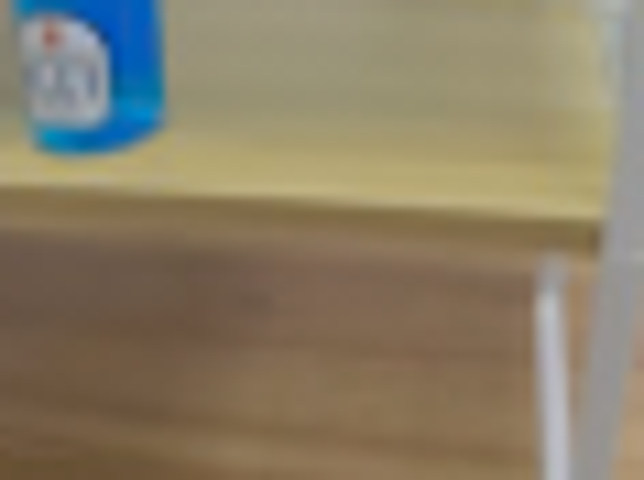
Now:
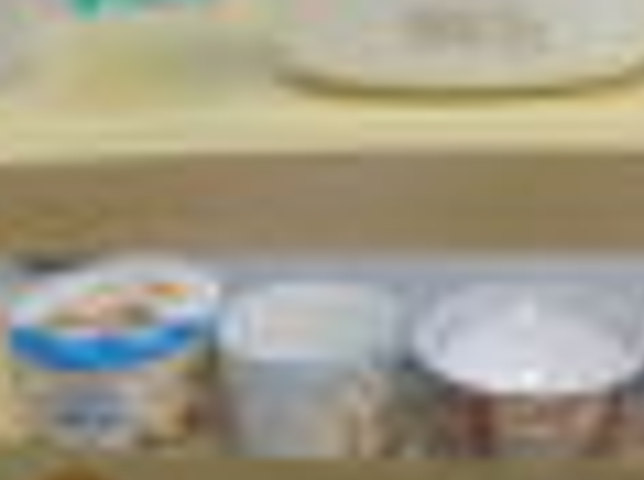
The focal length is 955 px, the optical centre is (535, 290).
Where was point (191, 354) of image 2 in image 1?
out of view
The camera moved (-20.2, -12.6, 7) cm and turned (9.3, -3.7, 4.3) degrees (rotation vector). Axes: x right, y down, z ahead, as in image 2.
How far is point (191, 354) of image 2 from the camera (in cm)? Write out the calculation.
In image 1: out of view, so can't triangulate
Estimated depth ≈ 56.1 cm
